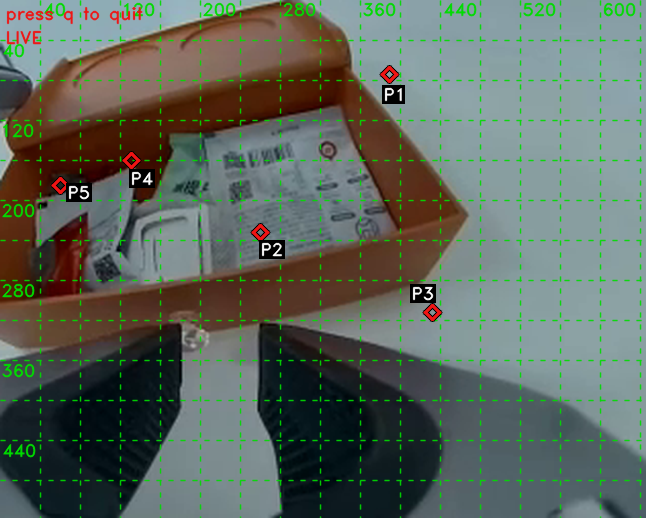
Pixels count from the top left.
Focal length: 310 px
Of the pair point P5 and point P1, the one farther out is point P1.
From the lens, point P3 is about 16.7 centimetres away.
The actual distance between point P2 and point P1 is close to 22.9 centimetres.
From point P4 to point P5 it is 6.2 centimetres.
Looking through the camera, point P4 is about 18.8 centimetres away.
